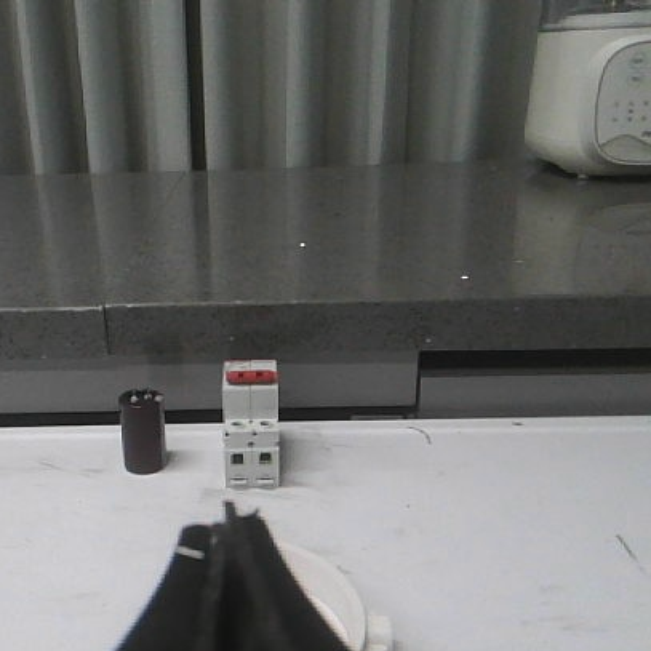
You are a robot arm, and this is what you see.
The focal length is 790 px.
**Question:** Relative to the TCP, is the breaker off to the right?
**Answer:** yep

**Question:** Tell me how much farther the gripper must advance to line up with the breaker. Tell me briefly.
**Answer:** About 34.9 centimeters.

